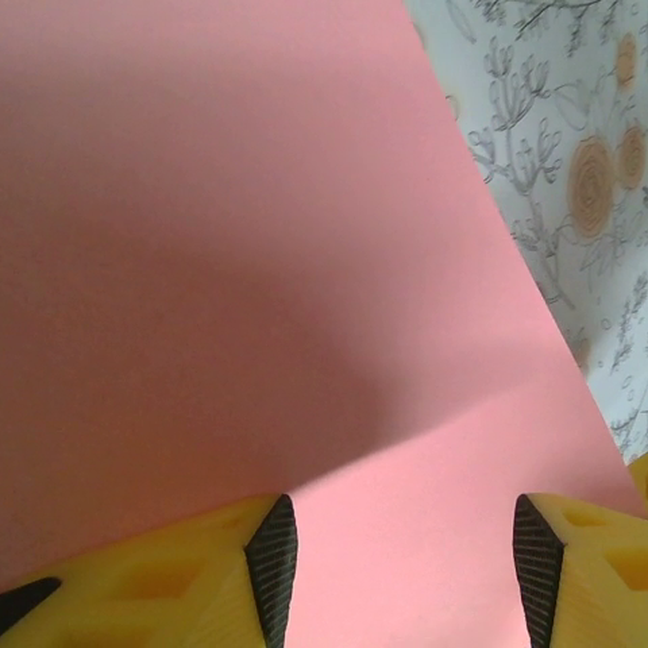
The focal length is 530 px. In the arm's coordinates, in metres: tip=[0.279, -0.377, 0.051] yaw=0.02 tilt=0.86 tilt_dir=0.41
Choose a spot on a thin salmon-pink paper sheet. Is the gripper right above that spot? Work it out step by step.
Thin salmon-pink paper sheet: at (246, 280)
Spot straight below the gripper: (350, 491)
Error right in the picture ≈ -0.017 m
Error up in the picture ≈ 0.043 m
Picture right, in the arm's axes = (cos(yaw), sin(yaw)) = (cos(0.02), sin(0.02)) = (1.000, 0.020)
Picture up, in the arm's axes = (-sin(yaw), cos(yaw)) = (-0.020, 1.000)
Move = error right × picture right + error up × picture up = -0.017 × (1.000, 0.020) + 0.043 × (-0.020, 1.000) = (-0.018, 0.043) m
Goal = tip + move = (0.279, -0.377) + (-0.018, 0.043) = (0.261, -0.334) m
Distance to move = √((-0.018)² + 0.043²) = 0.047 m
Lined up (within 0.02 m)? 0.047 ≥ 0.02, so no
